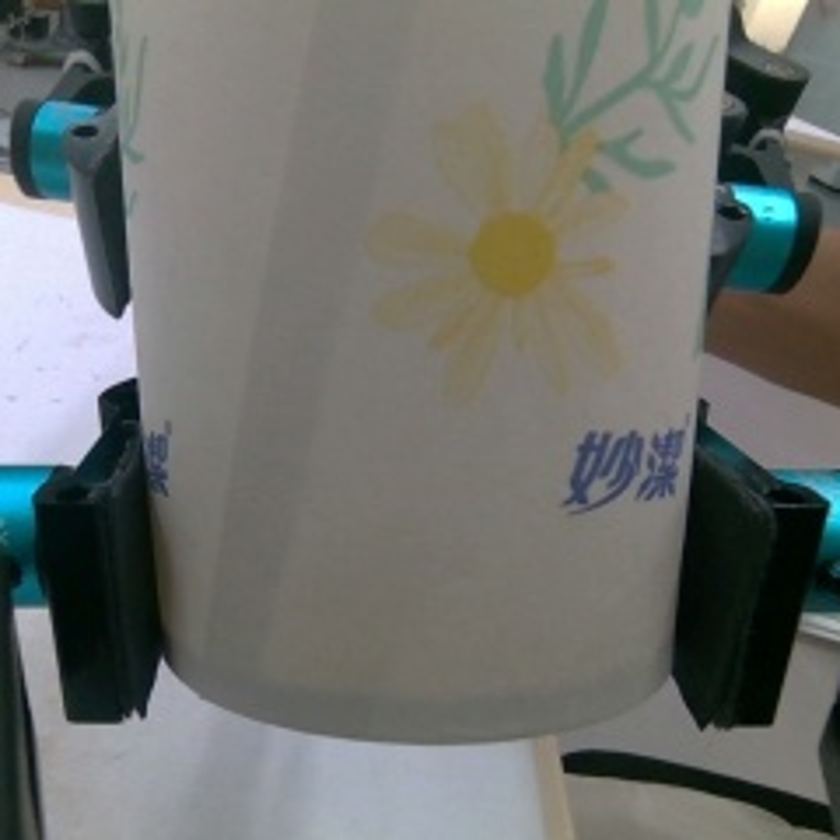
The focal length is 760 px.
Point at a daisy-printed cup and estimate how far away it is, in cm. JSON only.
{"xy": [421, 166], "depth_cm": 5.1}
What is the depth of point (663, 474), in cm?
6.2
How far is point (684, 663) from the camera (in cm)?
7.1
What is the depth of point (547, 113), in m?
0.051
